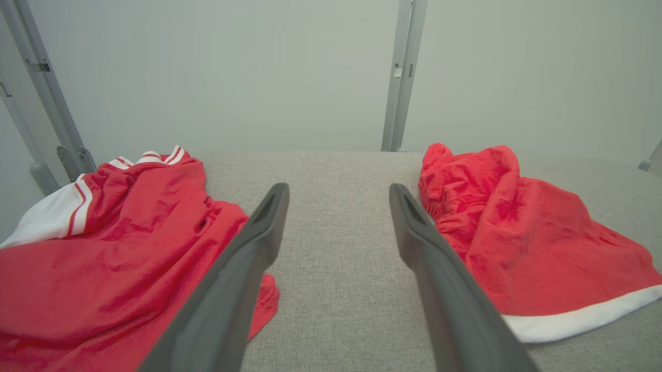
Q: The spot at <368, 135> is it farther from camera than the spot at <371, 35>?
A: yes
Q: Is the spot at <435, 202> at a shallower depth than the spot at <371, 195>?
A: yes
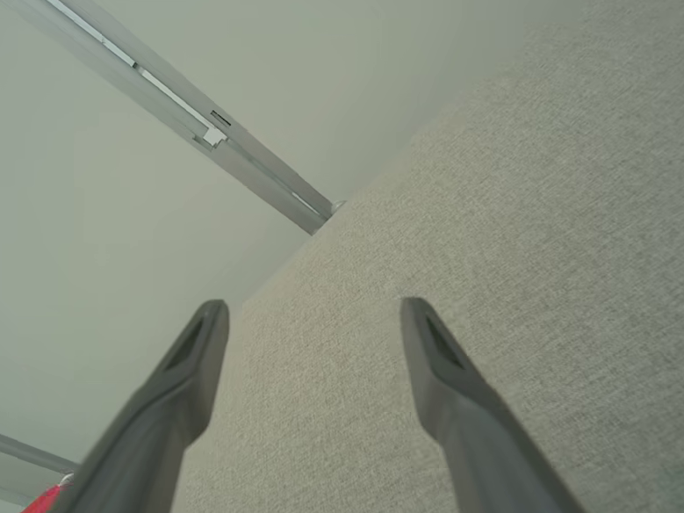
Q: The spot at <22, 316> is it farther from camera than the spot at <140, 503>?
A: yes
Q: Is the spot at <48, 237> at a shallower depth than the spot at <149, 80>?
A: no
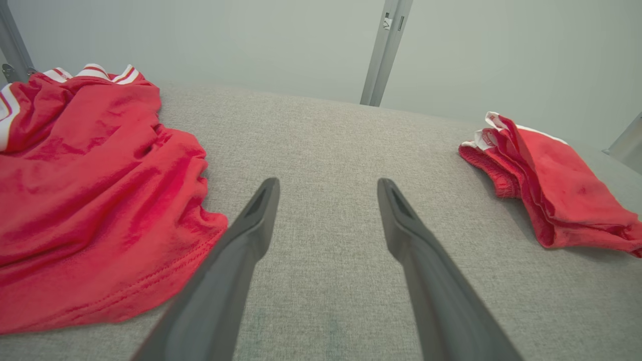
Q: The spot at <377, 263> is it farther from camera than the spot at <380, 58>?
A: no
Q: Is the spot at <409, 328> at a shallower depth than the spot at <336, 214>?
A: yes
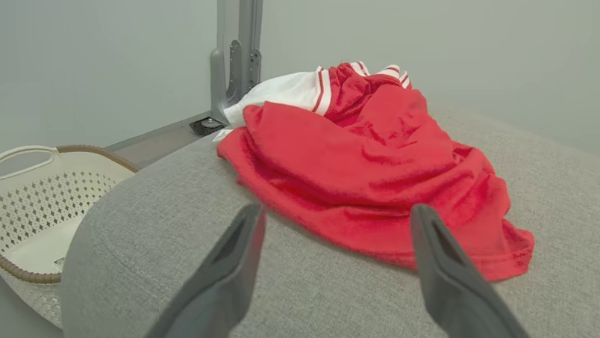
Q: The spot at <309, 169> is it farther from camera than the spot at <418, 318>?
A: yes
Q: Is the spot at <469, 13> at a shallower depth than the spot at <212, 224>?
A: no
